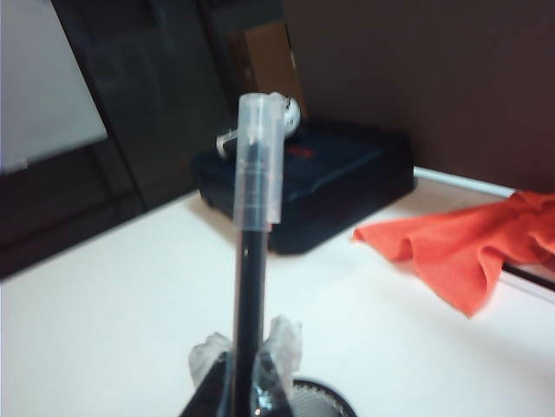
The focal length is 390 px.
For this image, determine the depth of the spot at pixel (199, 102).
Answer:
Estimated at 109.8 in.
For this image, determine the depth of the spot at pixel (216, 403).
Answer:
Estimated at 3.0 in.
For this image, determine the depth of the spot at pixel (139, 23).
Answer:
Estimated at 95.5 in.
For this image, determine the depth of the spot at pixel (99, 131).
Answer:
Estimated at 87.3 in.
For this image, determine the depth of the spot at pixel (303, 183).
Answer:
Estimated at 21.8 in.
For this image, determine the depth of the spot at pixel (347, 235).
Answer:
Estimated at 22.6 in.
